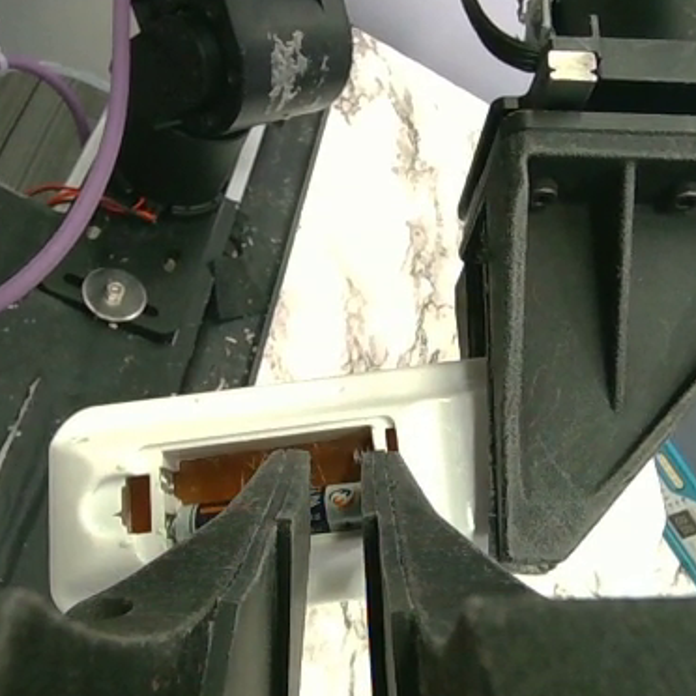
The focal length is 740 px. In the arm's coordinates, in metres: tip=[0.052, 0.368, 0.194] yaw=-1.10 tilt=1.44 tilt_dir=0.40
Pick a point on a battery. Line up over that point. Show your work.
Battery: at (333, 504)
Where the gripper would land: (325, 478)
Error right in the picture ≈ 0.002 m
Error up in the picture ≈ -0.005 m
Picture right, in the arm's axes = (cos(yaw), sin(yaw)) = (cos(-1.10), sin(-1.10)) = (0.454, -0.891)
Picture up, in the arm's axes = (-sin(yaw), cos(yaw)) = (0.891, 0.454)
Move = error right × picture right + error up × picture up = 0.002 × (0.454, -0.891) + (-0.005) × (0.891, 0.454) = (-0.004, -0.004) m
Target = tip + move = (0.052, 0.368) + (-0.004, -0.004) = (0.048, 0.364) m
Distance to move = √((-0.004)² + (-0.004)²) = 0.006 m
Lined up already (within 0.02 m)? 0.006 < 0.02, so yes
